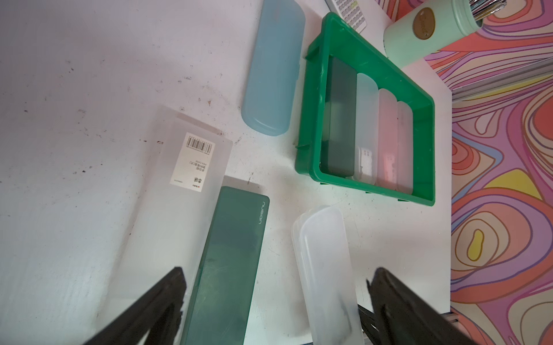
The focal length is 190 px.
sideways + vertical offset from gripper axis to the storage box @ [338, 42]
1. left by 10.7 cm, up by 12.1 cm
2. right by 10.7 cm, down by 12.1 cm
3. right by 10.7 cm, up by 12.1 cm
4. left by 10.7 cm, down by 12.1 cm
3
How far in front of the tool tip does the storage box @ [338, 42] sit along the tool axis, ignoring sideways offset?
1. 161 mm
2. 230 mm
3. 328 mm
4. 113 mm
3
